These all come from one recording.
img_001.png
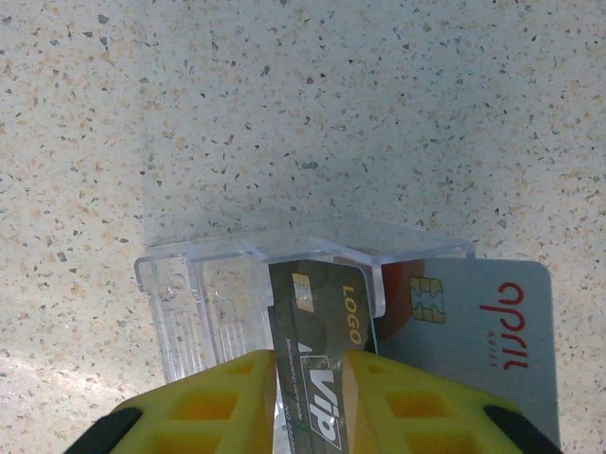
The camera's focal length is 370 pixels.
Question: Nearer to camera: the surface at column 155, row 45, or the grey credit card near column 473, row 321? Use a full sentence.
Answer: Between the grey credit card near column 473, row 321 and the surface at column 155, row 45, the nearer to the camera turns out to be the grey credit card near column 473, row 321.

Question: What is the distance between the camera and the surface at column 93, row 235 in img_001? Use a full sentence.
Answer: The range from the camera to the surface at column 93, row 235 in img_001 is 16.7 centimeters.

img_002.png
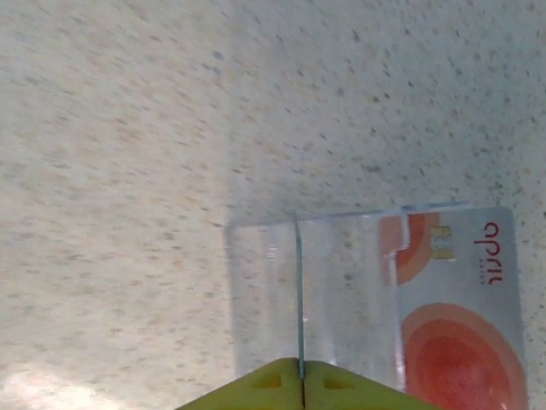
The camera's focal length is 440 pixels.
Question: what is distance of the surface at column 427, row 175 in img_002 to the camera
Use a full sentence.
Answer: The camera is separated from the surface at column 427, row 175 in img_002 by 23.9 centimeters.

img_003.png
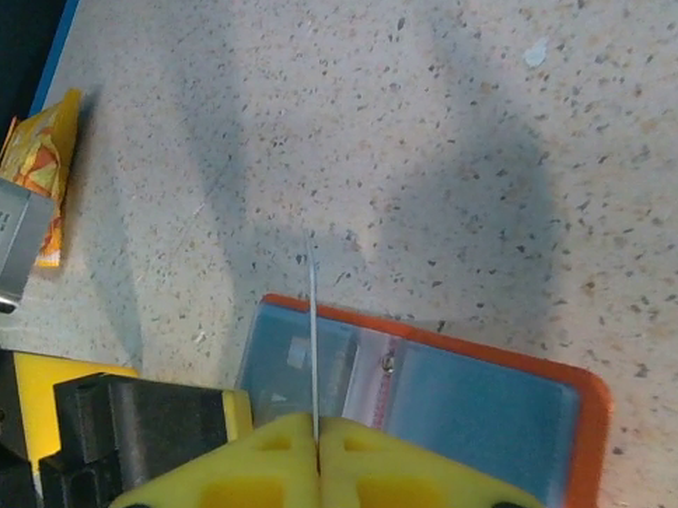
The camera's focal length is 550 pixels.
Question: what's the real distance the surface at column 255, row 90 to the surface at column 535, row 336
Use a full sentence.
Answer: The surface at column 255, row 90 and the surface at column 535, row 336 are 18.7 centimeters apart.

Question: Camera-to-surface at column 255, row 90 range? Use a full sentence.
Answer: Seen from the camera, the surface at column 255, row 90 lies at a depth of 27.8 centimeters.

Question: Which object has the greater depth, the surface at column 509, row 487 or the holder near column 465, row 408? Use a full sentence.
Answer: As for the surface at column 509, row 487 and the holder near column 465, row 408, the farther away is the holder near column 465, row 408.

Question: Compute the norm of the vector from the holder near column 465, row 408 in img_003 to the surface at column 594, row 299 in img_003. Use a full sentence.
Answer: Taking depth into account, the holder near column 465, row 408 in img_003 and the surface at column 594, row 299 in img_003 are 4.8 centimeters apart.

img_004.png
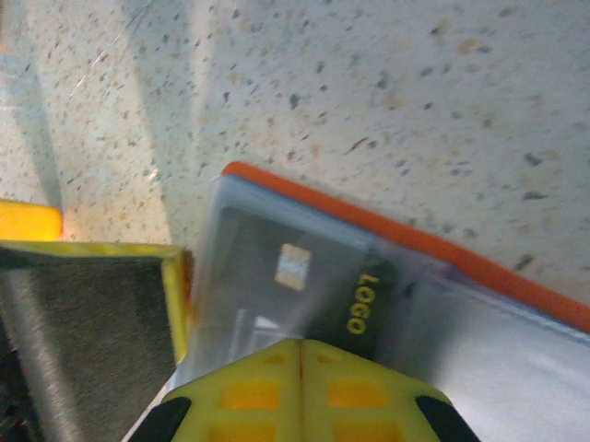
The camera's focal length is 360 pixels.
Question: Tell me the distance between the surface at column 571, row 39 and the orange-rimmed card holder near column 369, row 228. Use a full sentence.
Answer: A string stretched from the surface at column 571, row 39 to the orange-rimmed card holder near column 369, row 228 would measure 5.8 centimeters.

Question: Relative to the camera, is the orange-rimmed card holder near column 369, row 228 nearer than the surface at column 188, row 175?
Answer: Yep.

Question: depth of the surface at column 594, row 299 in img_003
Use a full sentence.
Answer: The surface at column 594, row 299 in img_003 has a depth from the camera of 15.5 centimeters.

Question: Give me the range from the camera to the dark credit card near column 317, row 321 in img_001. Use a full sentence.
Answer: The camera is separated from the dark credit card near column 317, row 321 in img_001 by 10.3 centimeters.

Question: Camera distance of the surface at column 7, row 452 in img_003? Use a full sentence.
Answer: The surface at column 7, row 452 in img_003 has a depth from the camera of 16.3 centimeters.

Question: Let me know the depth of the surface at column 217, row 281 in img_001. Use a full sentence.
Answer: The surface at column 217, row 281 in img_001 is at a depth of 17.5 centimeters.

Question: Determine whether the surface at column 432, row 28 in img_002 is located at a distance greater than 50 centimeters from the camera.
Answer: Nope.

